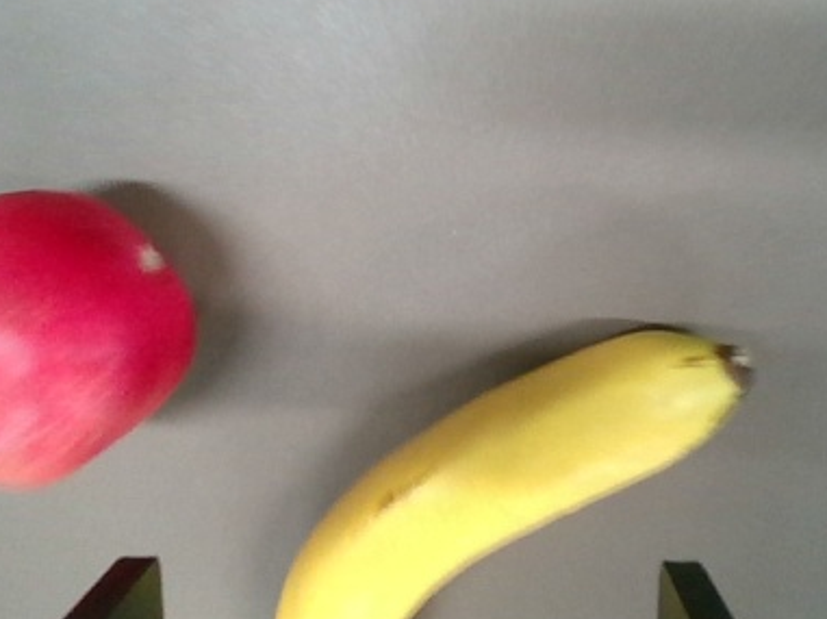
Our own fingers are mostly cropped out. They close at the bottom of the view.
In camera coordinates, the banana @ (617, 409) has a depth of 22.8 centimetres.
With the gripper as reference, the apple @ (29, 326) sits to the left.
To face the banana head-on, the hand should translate 5.2 centimetres to the right and 2.4 centimetres up.
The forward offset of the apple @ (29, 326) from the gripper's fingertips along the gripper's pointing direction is 3.9 centimetres.
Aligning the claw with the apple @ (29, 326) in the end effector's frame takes 9.3 centimetres to the left and 5.0 centimetres up.
